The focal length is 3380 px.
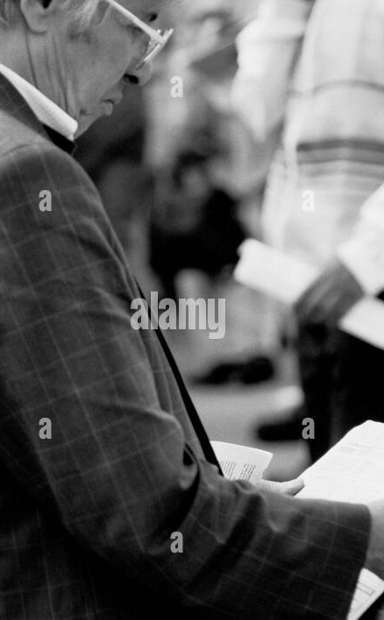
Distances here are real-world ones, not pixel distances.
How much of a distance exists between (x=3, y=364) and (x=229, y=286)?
13349 millimetres

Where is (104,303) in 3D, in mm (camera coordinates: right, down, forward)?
(-86, -6, 3318)

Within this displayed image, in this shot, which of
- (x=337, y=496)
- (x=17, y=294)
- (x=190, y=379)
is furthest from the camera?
(x=190, y=379)

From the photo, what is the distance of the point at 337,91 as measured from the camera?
6.59 metres

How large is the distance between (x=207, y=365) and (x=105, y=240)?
1192cm

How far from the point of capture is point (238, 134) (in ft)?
47.4

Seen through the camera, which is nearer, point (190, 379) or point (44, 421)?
point (44, 421)

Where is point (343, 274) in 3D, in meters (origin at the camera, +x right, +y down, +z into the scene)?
(0.29, -0.07, 6.41)

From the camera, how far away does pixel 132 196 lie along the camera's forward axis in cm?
1391

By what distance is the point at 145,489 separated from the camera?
3304 millimetres

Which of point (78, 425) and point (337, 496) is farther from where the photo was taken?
point (337, 496)

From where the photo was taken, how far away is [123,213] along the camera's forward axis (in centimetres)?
1387

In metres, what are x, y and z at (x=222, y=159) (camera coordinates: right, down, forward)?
(0.14, -0.69, 15.55)

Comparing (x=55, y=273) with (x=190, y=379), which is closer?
(x=55, y=273)

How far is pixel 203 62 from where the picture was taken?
829cm

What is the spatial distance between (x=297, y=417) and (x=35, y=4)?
9168mm

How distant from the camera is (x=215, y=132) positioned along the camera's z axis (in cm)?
1590

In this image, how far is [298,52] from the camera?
23.4ft

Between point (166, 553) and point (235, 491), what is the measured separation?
14 cm

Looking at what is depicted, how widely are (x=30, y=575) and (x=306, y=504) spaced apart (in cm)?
30

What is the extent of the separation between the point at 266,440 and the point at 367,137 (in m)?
6.12

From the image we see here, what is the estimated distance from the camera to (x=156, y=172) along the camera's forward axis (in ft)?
51.4

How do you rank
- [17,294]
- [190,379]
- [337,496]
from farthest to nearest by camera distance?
[190,379], [337,496], [17,294]
